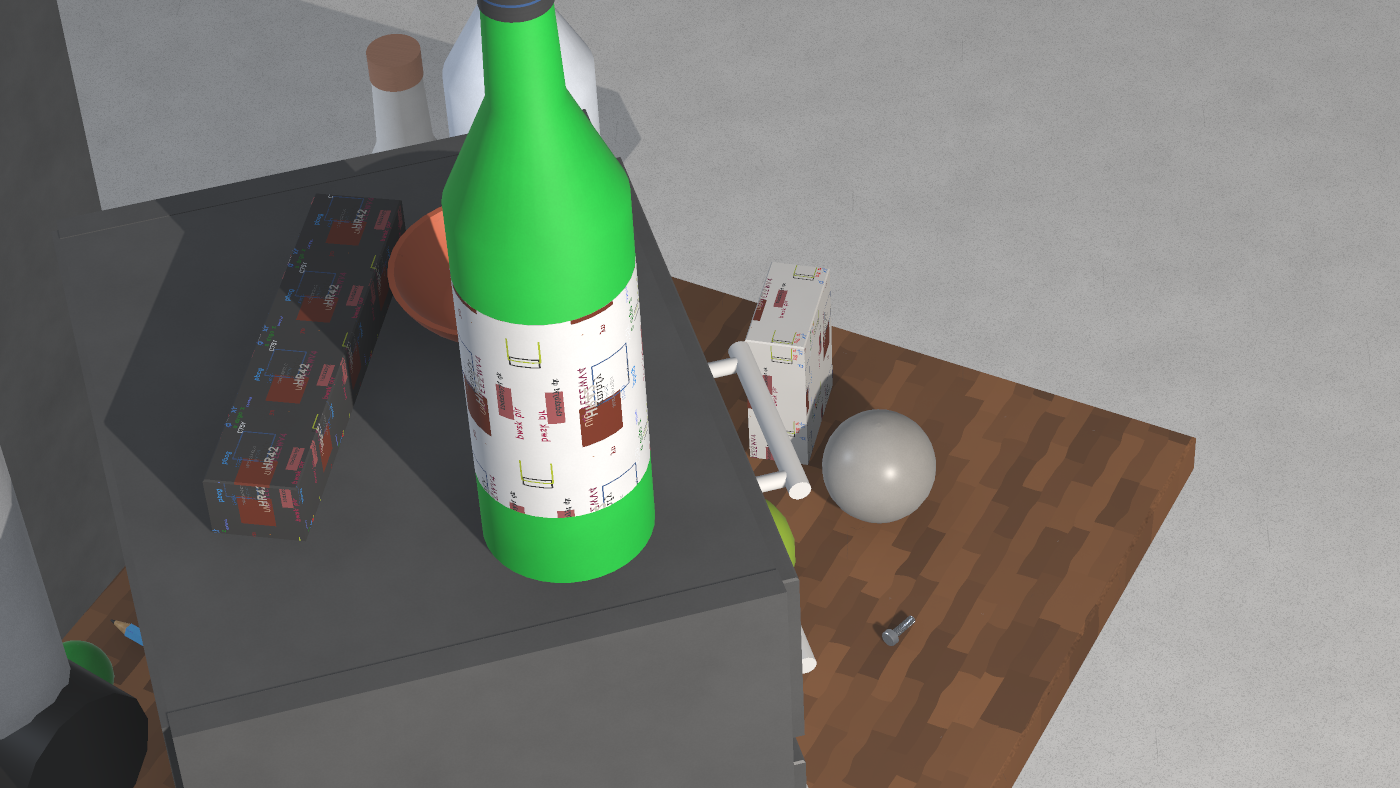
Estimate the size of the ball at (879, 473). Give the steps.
Physical size ≈ 6.6 cm
Edges: (879, 409), (879, 522)
Size in pixels = 522 - 409 = 113 px
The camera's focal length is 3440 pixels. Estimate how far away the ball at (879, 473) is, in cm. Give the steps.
Depth = focal length × physical size / size in pixels = 3440 × 6.6 / 113 = 200.9 cm
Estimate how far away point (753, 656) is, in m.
1.49
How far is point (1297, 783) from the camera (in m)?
2.82
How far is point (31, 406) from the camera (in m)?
2.44
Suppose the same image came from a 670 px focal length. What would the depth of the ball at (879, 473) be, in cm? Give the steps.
Depth = focal length × physical size / size in pixels = 670 × 6.6 / 113 = 39.1 cm
